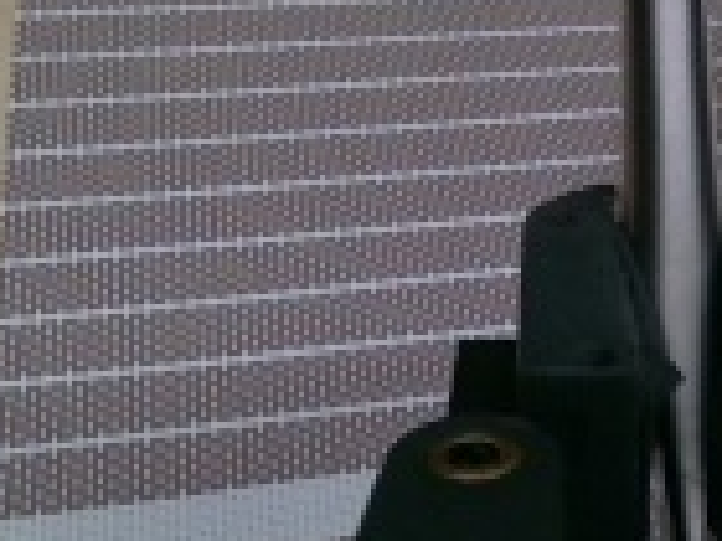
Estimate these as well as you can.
Question: the depth at pixel (322,115)? Use centimetres. Round it.
Answer: It's 24 centimeters away.

Question: Length of the straight line joining pixel (250,38) and the striped placemat seen at (306,131)? Use centimetres. Round it. Answer null if you can't see it.
Answer: ~3 centimeters

